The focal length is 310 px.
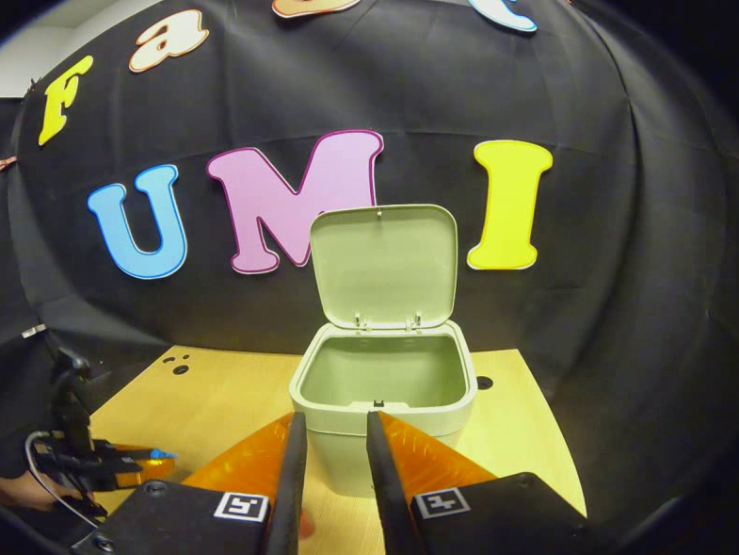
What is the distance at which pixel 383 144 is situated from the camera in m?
0.487

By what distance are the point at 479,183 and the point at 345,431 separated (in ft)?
1.612

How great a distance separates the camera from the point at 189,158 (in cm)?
50.1

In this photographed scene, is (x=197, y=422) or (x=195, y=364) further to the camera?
(x=195, y=364)

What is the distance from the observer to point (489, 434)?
45.2 centimetres

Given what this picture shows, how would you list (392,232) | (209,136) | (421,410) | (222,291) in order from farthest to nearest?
(222,291) > (209,136) > (392,232) > (421,410)

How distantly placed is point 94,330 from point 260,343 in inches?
24.58

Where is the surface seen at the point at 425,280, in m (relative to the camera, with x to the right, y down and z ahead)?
(0.073, 0.004, 0.390)

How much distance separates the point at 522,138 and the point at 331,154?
35.5cm

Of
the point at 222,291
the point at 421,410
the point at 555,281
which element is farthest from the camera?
the point at 222,291

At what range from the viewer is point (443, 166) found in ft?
1.634

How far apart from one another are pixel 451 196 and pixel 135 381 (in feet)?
3.263

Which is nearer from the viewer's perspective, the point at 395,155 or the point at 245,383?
the point at 395,155

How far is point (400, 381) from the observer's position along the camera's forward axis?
0.473 metres

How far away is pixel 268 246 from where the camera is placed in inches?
23.48

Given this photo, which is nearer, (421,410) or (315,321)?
(421,410)

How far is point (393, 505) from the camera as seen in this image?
70 millimetres

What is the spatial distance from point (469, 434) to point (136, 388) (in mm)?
860

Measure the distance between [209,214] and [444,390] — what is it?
583 mm

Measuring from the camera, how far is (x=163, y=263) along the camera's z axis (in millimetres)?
615

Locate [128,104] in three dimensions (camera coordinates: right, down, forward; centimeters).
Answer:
(-52.8, -47.1, 41.6)

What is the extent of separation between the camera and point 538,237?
543 millimetres

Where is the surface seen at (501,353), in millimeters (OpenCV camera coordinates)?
(340, 213, 699)
